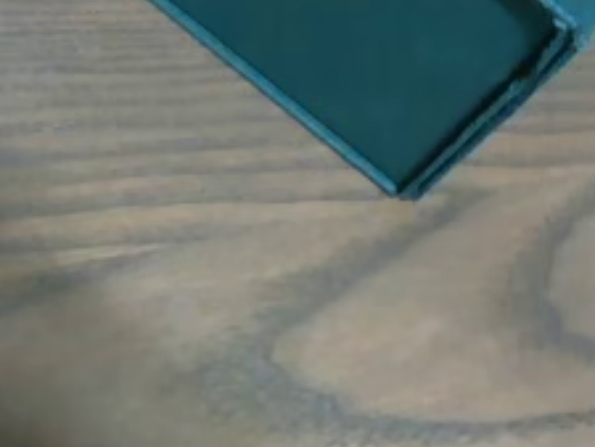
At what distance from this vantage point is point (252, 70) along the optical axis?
0.844 ft

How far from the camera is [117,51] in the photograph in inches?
9.73

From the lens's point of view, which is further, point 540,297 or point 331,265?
point 540,297

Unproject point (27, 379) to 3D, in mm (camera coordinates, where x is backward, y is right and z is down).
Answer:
(-195, -63, 37)

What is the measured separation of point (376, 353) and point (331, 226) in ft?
0.13

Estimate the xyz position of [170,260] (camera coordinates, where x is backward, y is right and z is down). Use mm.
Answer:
(-225, -34, 10)

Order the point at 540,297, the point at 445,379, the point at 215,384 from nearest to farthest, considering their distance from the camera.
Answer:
the point at 215,384 → the point at 445,379 → the point at 540,297

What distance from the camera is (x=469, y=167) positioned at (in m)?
0.28

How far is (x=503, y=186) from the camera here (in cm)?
28.7

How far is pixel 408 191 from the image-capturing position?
0.26 metres

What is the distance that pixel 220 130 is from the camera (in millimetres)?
250

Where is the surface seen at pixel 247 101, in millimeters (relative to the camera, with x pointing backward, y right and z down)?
(-258, -16, -36)

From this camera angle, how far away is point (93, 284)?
212mm

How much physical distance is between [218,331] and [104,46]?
9.0cm

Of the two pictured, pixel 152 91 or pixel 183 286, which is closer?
pixel 183 286

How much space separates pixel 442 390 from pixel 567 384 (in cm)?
4.4

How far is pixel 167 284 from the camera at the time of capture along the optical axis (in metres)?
0.22

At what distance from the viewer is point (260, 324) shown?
22.7 centimetres

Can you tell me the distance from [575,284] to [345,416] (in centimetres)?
9.8

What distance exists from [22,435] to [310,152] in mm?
119

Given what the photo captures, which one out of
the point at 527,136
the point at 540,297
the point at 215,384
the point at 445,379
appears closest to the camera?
the point at 215,384

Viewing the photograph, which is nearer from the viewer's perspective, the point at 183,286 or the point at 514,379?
the point at 183,286
